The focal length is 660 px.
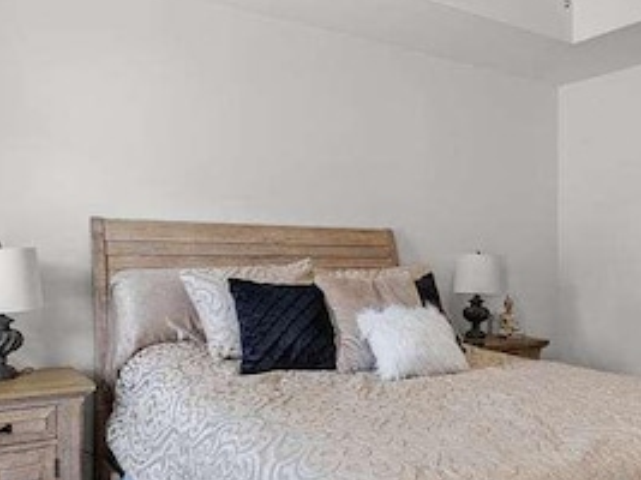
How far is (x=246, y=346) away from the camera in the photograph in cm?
255

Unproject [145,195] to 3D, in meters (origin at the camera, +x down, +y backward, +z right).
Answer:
(-0.20, -3.25, -0.81)

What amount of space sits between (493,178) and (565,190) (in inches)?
25.8

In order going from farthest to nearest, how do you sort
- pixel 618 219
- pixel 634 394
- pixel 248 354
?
1. pixel 618 219
2. pixel 248 354
3. pixel 634 394

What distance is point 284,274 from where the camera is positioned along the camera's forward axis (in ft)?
9.82

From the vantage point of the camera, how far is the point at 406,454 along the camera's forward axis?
4.72 ft

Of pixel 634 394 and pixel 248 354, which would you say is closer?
pixel 634 394

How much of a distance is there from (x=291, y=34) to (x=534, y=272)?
2.27 meters

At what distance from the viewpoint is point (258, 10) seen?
11.6ft

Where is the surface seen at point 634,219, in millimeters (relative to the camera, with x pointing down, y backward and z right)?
(-125, -4166, 2055)

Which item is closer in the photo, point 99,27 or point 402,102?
point 99,27

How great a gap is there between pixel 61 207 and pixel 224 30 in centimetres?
120

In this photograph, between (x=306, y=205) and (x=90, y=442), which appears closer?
(x=90, y=442)

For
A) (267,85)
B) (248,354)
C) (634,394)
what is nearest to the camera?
(634,394)

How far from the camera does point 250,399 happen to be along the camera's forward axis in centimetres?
201

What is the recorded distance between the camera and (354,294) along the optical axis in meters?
2.81

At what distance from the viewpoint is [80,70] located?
10.3 ft

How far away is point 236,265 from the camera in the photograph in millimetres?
3301

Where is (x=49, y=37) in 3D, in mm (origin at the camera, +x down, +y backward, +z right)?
(-873, -3086, -1168)

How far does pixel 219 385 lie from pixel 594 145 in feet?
10.9

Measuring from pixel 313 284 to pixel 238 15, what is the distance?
1.54 meters

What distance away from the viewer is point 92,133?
3147 mm

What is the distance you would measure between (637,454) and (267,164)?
2.51 metres
